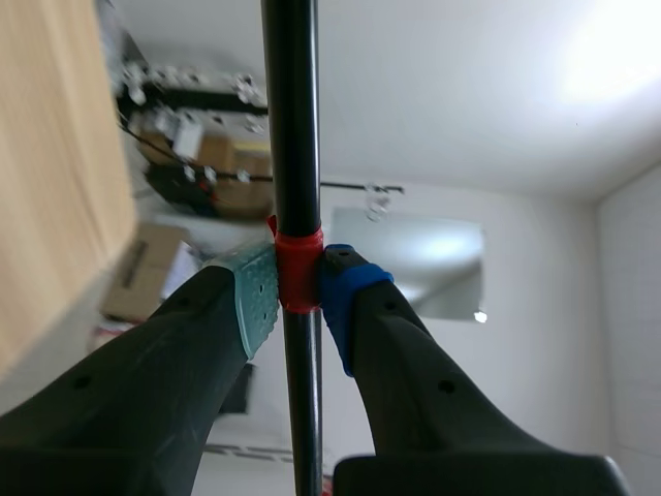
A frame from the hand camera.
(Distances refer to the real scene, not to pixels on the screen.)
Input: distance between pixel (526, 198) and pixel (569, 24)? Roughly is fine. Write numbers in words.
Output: One hundred thirty-five centimetres.
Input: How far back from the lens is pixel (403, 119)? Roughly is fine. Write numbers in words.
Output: One hundred ninety-six centimetres.
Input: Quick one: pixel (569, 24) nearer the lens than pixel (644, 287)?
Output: Yes.
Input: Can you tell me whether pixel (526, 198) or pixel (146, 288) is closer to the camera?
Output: Pixel (146, 288).
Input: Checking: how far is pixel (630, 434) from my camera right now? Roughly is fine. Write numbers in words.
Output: Two hundred six centimetres.
